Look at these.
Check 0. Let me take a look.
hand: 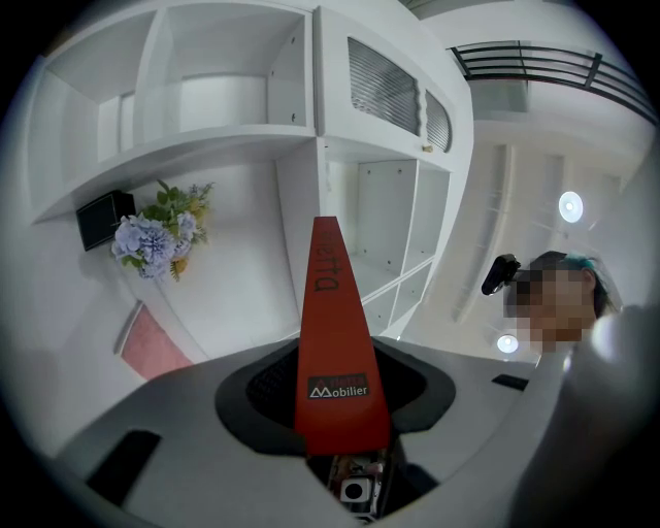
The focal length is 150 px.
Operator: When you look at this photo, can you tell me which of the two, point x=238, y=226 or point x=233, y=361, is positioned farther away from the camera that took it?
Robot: Point x=238, y=226
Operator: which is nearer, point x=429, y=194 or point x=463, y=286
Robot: Point x=429, y=194
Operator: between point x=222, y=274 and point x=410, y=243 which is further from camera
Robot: Point x=410, y=243
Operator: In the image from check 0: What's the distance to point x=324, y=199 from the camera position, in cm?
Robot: 25 cm
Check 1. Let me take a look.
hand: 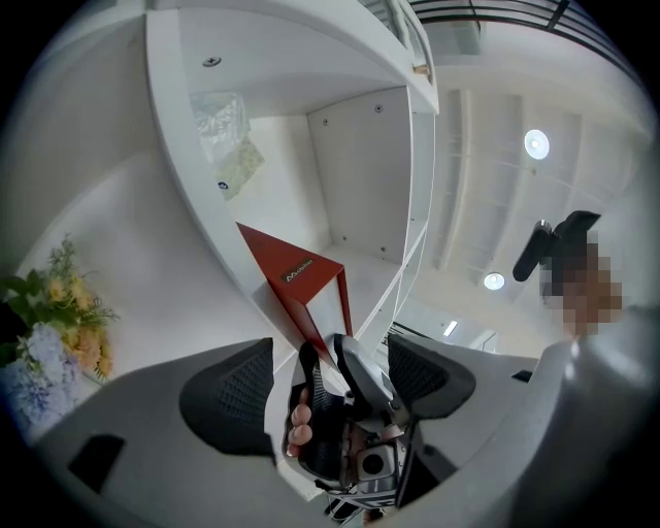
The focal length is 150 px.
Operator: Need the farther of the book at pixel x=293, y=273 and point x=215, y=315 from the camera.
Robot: Point x=215, y=315
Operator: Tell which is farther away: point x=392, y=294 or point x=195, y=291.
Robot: Point x=392, y=294
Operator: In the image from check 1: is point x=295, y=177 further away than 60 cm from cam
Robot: No
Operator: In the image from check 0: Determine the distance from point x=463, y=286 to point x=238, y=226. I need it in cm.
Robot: 455 cm
